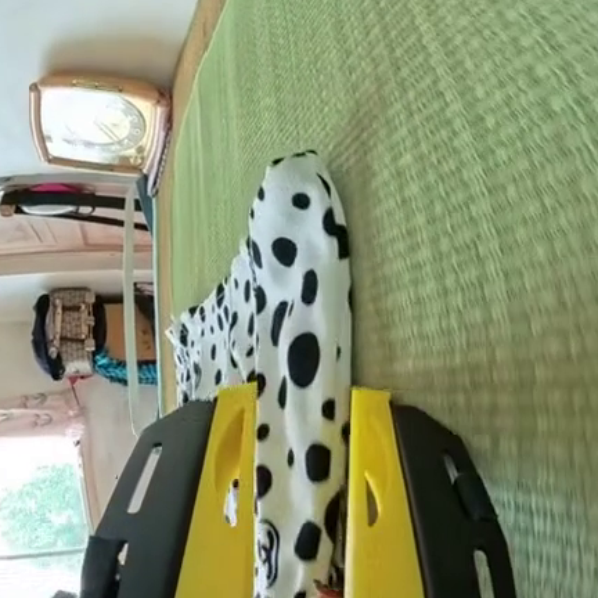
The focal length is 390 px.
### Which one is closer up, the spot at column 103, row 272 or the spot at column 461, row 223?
spot at column 461, row 223

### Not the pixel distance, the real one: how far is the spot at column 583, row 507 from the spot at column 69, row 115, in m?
0.937

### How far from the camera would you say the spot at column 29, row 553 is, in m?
1.806

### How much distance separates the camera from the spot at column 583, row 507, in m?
0.062

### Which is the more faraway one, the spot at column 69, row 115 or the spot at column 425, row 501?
spot at column 69, row 115

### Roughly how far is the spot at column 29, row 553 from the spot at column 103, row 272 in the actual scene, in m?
1.991

